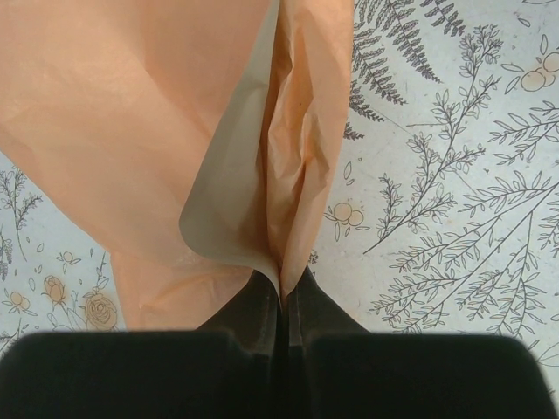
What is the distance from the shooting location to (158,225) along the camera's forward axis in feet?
0.705

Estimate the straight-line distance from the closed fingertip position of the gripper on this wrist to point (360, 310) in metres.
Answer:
0.079

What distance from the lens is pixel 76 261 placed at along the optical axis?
0.843 feet

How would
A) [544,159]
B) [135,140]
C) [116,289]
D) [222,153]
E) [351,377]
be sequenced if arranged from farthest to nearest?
[116,289]
[135,140]
[544,159]
[222,153]
[351,377]

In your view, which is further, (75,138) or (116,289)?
(116,289)

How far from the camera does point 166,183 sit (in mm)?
207

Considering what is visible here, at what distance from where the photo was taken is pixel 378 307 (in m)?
0.203

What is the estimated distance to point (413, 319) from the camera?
19.9 centimetres

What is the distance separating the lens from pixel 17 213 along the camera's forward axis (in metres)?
0.264

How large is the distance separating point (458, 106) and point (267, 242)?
11.3 centimetres

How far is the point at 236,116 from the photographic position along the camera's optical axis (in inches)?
5.24

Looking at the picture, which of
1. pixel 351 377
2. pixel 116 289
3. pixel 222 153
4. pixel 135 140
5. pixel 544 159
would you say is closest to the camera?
pixel 351 377

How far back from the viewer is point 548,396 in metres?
0.030

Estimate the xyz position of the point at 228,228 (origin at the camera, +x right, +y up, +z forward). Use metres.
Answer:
(-0.018, -0.007, 0.133)

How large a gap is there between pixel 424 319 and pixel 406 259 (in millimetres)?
34

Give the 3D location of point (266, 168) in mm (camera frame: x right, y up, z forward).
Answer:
(-4, 15, 137)

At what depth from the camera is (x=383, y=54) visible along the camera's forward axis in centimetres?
17.9

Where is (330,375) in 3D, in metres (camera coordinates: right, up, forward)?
(0.005, -0.015, 0.033)

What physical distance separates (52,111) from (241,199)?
0.148m

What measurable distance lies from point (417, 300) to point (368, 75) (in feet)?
0.390

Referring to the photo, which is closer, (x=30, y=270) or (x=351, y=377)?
(x=351, y=377)

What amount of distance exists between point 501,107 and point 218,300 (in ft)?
0.579

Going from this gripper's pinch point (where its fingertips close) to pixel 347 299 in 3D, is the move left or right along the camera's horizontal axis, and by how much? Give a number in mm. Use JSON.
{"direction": "right", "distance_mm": 35}

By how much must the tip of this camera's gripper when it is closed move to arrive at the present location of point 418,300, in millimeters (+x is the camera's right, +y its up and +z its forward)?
(71, -28, 47)

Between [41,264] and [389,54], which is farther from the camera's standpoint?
[41,264]

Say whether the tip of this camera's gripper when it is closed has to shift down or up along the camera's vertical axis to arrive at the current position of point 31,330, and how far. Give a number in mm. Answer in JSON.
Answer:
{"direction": "down", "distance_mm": 70}

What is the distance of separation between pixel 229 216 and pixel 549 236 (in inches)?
5.98
